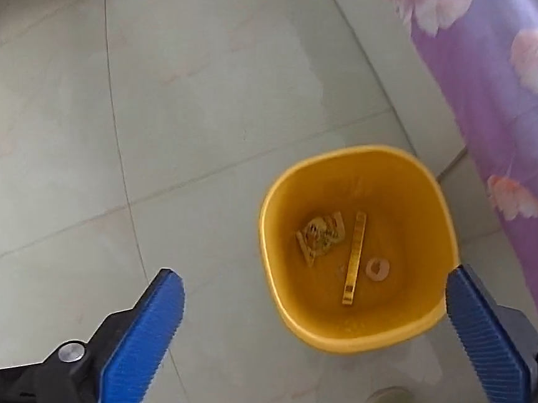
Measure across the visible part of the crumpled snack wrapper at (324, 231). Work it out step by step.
Physical size ≈ 8.7 cm
Edge pixels: (300, 250), (343, 218)
Apparent size = √((343 - 300)² + (250 - 218)²) = 54 px
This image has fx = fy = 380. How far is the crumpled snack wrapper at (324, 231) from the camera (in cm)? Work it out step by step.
Depth = focal length × physical size / apparent size = 380 × 8.7 / 54 = 61.2 cm
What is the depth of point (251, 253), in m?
0.789
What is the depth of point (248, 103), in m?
0.898
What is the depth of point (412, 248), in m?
0.560
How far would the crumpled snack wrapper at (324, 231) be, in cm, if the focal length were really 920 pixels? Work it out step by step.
Depth = focal length × physical size / apparent size = 920 × 8.7 / 54 = 148.2 cm
